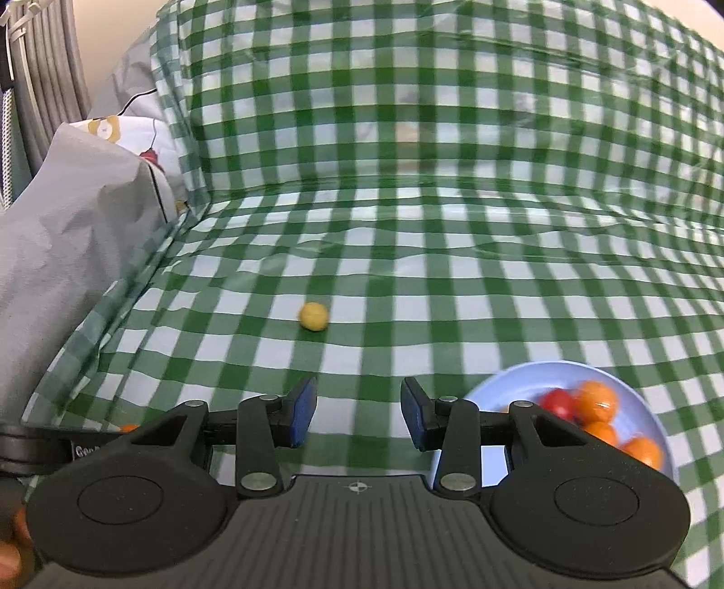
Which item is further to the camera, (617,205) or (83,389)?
(617,205)

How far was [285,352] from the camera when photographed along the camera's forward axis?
299 millimetres

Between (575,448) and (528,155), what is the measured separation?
51.8cm

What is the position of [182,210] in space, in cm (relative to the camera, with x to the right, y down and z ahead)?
(-28.6, -15.3, 48.3)

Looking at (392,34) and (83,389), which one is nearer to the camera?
(83,389)

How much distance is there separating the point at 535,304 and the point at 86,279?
49.1 centimetres

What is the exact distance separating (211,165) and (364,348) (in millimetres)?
410

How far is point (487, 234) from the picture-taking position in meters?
0.40

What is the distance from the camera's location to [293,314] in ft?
1.09

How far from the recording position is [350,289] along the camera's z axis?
347 mm

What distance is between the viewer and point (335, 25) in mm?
372

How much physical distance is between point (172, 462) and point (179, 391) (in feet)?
0.80

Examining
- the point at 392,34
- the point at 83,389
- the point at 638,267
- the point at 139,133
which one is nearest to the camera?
the point at 83,389

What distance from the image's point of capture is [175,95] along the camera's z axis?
1.308 ft

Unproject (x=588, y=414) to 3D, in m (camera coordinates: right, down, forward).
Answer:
(0.172, 0.082, 0.201)

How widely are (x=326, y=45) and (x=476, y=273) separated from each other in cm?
38.6

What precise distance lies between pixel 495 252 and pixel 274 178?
0.35 metres

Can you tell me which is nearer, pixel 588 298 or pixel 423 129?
pixel 588 298

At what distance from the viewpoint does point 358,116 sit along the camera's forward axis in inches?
17.60

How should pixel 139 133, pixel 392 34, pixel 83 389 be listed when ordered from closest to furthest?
pixel 83 389 < pixel 392 34 < pixel 139 133

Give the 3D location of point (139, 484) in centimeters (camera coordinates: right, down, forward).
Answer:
(-4.2, 3.4, 4.8)

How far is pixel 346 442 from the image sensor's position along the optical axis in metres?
0.23

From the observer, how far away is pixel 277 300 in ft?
1.13
